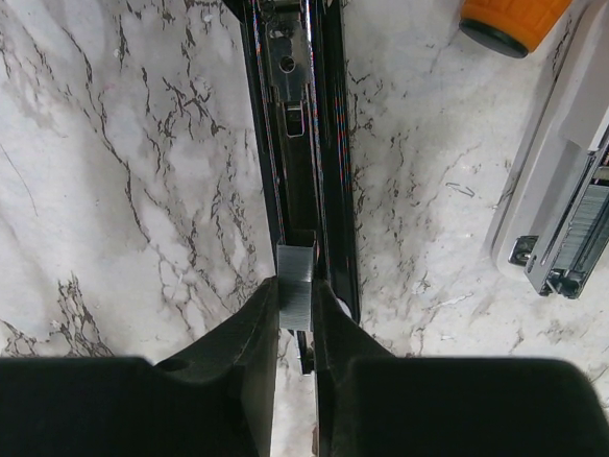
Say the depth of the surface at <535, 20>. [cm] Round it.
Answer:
Roughly 11cm from the viewpoint.
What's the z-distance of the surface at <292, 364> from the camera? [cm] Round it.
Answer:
Estimated at 22cm.
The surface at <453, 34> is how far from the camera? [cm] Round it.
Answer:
Around 13cm.
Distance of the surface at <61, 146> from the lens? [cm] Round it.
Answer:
Its depth is about 16cm.
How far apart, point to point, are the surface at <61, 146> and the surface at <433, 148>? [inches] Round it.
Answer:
It comes to 6in.
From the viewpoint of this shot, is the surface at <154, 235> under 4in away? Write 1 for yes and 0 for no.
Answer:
0
